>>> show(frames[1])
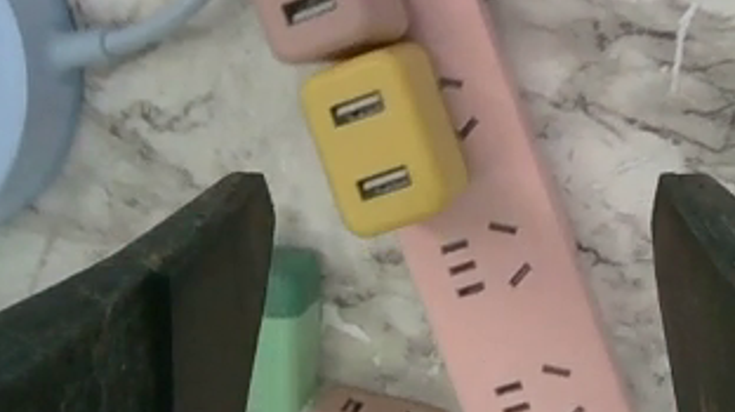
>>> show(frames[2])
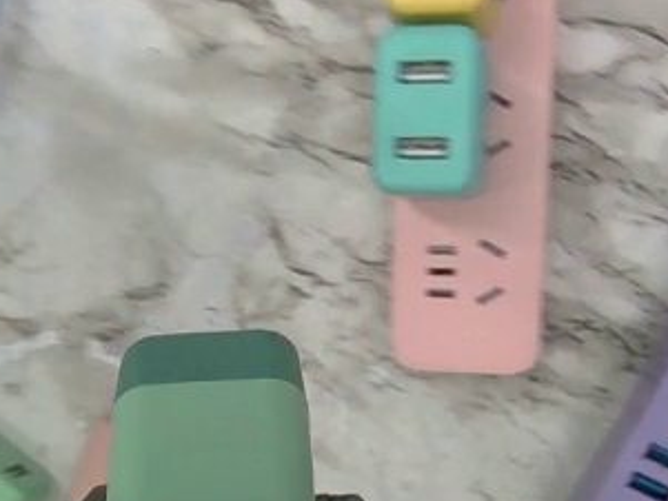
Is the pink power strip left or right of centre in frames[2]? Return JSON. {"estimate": "right"}
